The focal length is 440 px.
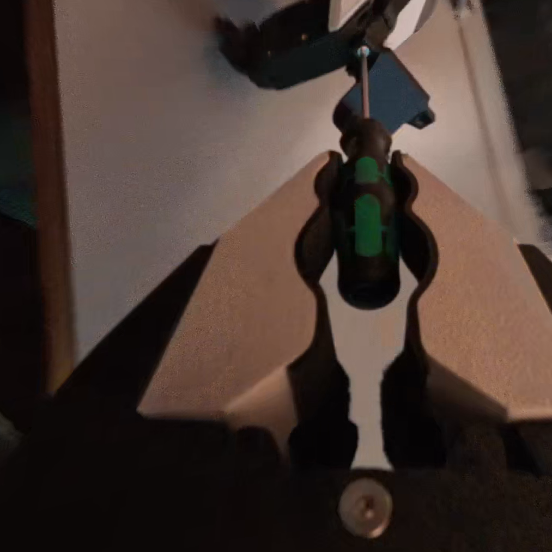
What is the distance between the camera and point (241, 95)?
0.921 feet

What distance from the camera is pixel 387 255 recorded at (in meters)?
0.103

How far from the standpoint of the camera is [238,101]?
279 millimetres

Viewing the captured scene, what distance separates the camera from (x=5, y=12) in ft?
0.728

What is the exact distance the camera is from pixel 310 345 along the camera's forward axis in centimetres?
7.6

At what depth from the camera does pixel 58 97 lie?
0.691 feet

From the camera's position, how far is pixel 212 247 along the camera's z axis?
10.0 centimetres

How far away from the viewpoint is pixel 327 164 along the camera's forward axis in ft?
0.395

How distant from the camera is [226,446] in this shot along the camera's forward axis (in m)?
0.068
